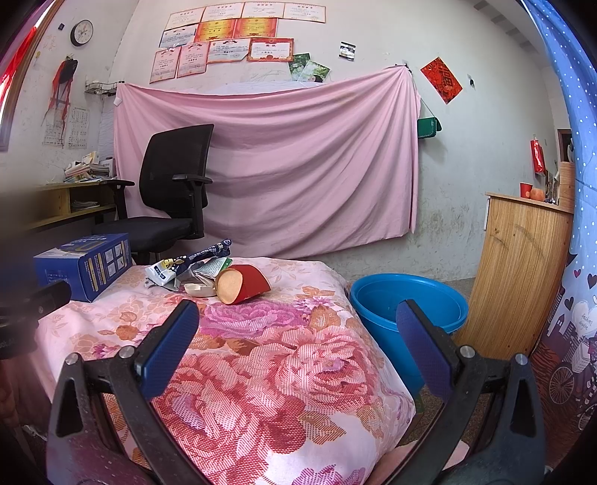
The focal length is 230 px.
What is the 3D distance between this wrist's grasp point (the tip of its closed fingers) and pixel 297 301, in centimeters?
21.9

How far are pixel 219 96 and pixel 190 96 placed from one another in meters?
0.180

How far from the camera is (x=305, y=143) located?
46.65 inches

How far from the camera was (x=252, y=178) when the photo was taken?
118.8cm

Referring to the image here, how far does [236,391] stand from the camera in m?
0.146

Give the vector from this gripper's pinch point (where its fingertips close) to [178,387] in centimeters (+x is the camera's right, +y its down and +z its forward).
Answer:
(-9.5, 8.6, 1.1)

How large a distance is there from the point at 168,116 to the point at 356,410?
1.469 metres

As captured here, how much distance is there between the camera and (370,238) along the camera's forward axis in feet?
4.332

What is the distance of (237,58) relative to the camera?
1066mm

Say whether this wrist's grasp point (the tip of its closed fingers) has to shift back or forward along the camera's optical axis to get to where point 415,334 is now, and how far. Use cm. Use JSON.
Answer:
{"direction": "back", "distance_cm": 4.6}

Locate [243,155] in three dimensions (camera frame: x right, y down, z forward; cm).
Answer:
(-27.8, -44.8, 118.1)

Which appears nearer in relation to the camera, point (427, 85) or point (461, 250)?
point (427, 85)

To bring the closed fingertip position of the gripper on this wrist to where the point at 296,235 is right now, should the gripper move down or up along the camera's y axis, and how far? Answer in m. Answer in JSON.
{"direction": "up", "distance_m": 0.050}

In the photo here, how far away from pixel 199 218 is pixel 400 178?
1.123m

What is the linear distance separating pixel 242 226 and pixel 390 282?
2.911 ft

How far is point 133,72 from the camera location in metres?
0.986

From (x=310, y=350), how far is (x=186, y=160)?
1095 millimetres

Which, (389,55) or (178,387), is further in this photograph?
(389,55)

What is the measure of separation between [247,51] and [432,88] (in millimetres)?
1302

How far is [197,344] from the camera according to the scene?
202mm

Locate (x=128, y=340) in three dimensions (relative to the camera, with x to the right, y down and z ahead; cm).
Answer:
(-18.4, 11.4, 18.6)

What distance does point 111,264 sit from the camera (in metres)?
0.324

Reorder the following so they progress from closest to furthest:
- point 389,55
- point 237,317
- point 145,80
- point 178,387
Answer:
point 178,387 → point 237,317 → point 145,80 → point 389,55

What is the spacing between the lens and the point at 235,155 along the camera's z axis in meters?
1.177

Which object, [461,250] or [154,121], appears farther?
[461,250]

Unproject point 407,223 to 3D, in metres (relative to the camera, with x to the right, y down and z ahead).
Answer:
(0.705, -0.090, 1.304)

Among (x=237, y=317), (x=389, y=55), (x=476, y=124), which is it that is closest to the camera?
(x=237, y=317)
